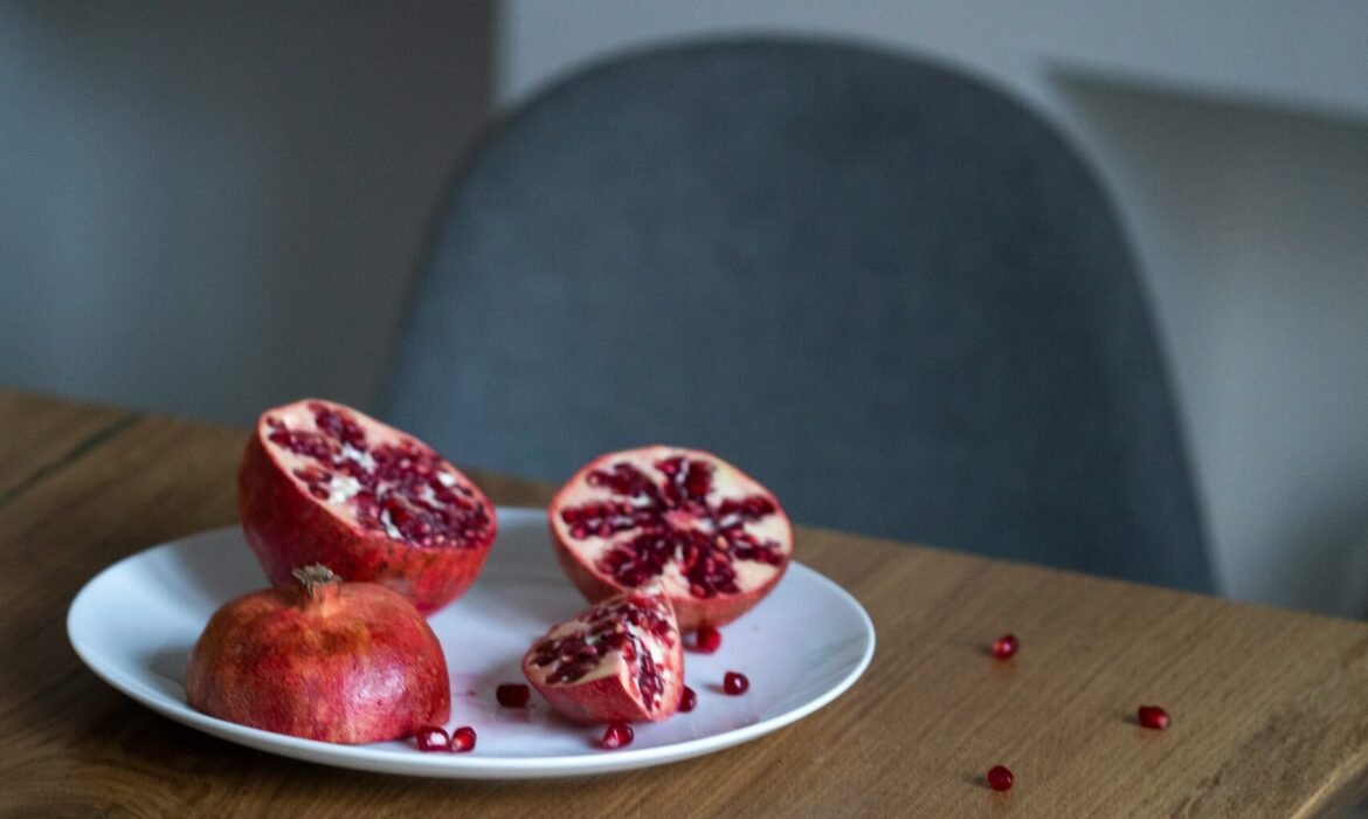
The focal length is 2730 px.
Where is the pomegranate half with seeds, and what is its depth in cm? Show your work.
Location: (361, 504)
Edge pixels: (243, 455), (488, 553)
Size in the image = √((488 - 243)² + (553 - 455)²) = 264 px
Physical size ≈ 9.4 cm
Distance = focal length · physical size / size in the image = 2730 · 9.4 / 264 = 97.2 cm
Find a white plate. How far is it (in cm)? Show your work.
Location: (483, 656)
Edge pixels: (67, 628), (855, 679)
Size in the image = √((855 - 67)² + (679 - 628)²) = 790 px
Physical size ≈ 27.3 cm
Distance = focal length · physical size / size in the image = 2730 · 27.3 / 790 = 94.3 cm
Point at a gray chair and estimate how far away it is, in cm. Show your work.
Location: (812, 307)
Edge pixels: (442, 211), (1167, 396)
Size in the image = √((1167 - 442)² + (396 - 211)²) = 748 px
Physical size ≈ 43.1 cm
Distance = focal length · physical size / size in the image = 2730 · 43.1 / 748 = 157.3 cm
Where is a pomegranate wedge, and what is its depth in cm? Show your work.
Location: (612, 660)
Edge pixels: (529, 681), (682, 644)
Size in the image = √((682 - 529)² + (681 - 644)²) = 157 px
Physical size ≈ 5.1 cm
Distance = focal length · physical size / size in the image = 2730 · 5.1 / 157 = 88.7 cm
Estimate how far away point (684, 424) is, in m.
1.592
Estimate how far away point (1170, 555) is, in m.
1.450
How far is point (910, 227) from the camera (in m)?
1.558
